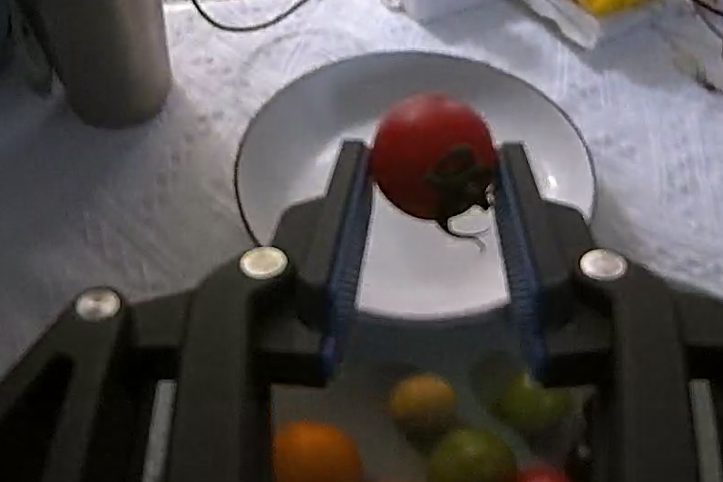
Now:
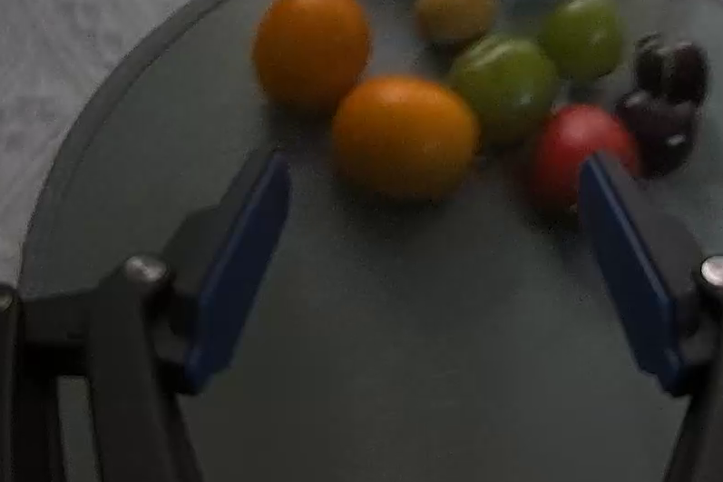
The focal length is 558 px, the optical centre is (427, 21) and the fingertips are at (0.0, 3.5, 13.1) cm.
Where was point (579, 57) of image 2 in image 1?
[534, 417]
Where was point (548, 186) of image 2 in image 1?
out of view
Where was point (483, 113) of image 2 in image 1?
out of view
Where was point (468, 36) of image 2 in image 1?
[439, 424]
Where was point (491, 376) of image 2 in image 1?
out of view
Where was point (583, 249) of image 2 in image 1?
out of view
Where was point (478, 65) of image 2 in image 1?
[449, 465]
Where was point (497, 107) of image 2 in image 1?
out of view
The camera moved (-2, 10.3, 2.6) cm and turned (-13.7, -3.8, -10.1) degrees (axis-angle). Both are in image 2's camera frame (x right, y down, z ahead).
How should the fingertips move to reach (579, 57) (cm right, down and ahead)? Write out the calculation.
In image 1: (534, 417)
Lens distortion: too large to triangulate
Estimated depth ≈ 17.6 cm
Right of the camera = (x − centre x) × depth ÷ focal length = (579 − 427) × 17.6 ÷ 558 = 4.8 cm
Down from the camera = (y − centre y) × depth ÷ focal length = (57 − 21) × 17.6 ÷ 558 = 1.1 cm
From the fingertips = (right, down, depth) − fingertips = (4.8, 1.1, 17.6) − (0.0, 3.5, 13.1) = (4.8, -2.4, 4.5) cm
Between the fingers? no
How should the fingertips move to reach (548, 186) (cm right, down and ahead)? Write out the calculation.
In image 1: out of view, so can't triangulate
Estimated depth ≈ 14.1 cm
Right of the camera ≈ 3.2 cm
Down from the camera ≈ 4.4 cm
From the fingertips = (right, down, depth) − fingertips = (3.2, 4.4, 14.1) − (0.0, 3.5, 13.1) = (3.2, 0.9, 1.0) cm
Between the fingers? maybe
